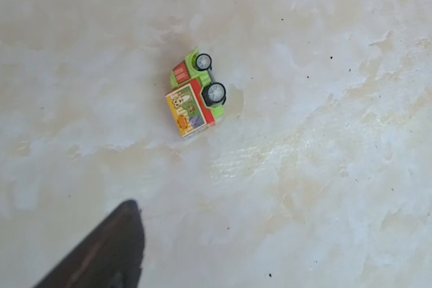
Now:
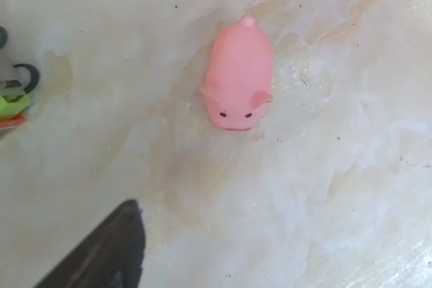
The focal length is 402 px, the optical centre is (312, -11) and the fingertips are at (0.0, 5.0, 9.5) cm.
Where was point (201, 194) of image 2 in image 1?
[306, 203]
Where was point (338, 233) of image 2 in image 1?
[385, 254]
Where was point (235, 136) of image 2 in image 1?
[331, 170]
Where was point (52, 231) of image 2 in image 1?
[218, 200]
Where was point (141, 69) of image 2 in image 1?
[282, 111]
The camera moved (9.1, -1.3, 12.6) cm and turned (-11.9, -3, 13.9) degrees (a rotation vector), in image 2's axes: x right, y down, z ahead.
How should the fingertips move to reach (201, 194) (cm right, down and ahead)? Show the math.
In image 1: (306, 203)
Lens distortion: small
With the camera's turn undone = (306, 203) rotated by (11.9, 3, -13.9) degrees = (365, 100)
Parallax in x = 365 - 201 = 164 px
Pixels from centre = 365 - 312 = 53 px
Depth = (focal length * move right - pixels from centre * move ahead) / parallax = (402 * 9.1 - 53 * 12.6) / 164 = (3658.2 - 667.8) / 164 = 2990.4 / 164 = 18.2 cm
Right of the camera ~ -5.0 cm
Down from the camera ~ 8.7 cm
From the fingertips = (right, down, depth) - fingertips = (-5.0, 8.7, 18.2) - (0.0, 5.0, 9.5) = (-5.0, 3.7, 8.7) cm
Would the fingertips close on that exact spot? no
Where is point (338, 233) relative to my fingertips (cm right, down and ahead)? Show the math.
In image 1: (385, 254)
Lens distortion: small
With the camera's turn undone = (385, 254) rotated by (11.9, 3, -13.9) degrees = (445, 126)
Parallax in x = 445 - 338 = 107 px
Pixels from centre = 445 - 312 = 133 px
Depth = (focal length * move right - pixels from centre * move ahead) / parallax = (402 * 9.1 - 133 * 12.6) / 107 = (3658.2 - 1675.8) / 107 = 1982.4 / 107 = 18.5 cm
Right of the camera ~ 1.2 cm
Down from the camera ~ 10.5 cm
From the fingertips = (right, down, depth) - fingertips = (1.2, 10.5, 18.5) - (0.0, 5.0, 9.5) = (1.2, 5.5, 9.0) cm
Would the fingertips close on that exact spot? no
